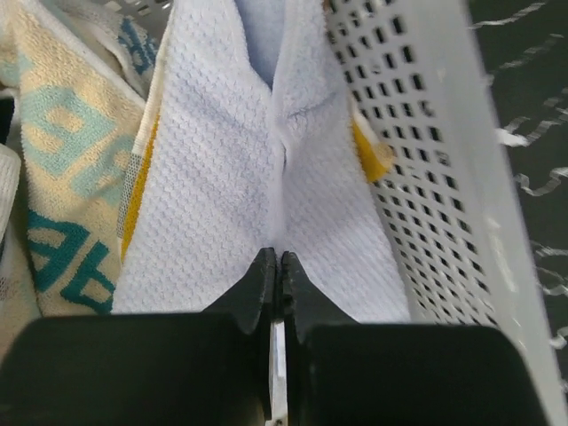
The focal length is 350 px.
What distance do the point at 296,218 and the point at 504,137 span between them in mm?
156

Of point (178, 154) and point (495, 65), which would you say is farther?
point (495, 65)

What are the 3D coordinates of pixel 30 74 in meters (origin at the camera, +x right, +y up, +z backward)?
(-0.099, 0.055, -0.133)

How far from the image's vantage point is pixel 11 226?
0.562 feet

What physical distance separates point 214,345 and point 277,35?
0.485 ft

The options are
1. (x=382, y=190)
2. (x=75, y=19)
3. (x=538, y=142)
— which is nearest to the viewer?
(x=75, y=19)

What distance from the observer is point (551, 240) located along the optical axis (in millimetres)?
245

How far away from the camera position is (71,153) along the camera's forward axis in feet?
0.529

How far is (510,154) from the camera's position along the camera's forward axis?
8.88 inches

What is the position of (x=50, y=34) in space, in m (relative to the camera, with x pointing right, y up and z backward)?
(-0.087, 0.068, -0.127)

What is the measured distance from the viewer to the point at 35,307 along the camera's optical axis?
17.9 centimetres

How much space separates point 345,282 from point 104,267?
14.0cm

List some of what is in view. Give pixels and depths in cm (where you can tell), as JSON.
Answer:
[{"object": "mesh basket", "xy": [426, 133]}, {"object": "white towel", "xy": [213, 177], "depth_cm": 15.7}]

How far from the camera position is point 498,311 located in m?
0.157

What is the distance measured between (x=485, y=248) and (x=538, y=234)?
13.7 centimetres

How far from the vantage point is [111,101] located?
158 millimetres

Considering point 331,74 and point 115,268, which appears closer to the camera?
point 331,74

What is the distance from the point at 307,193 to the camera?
0.167 metres
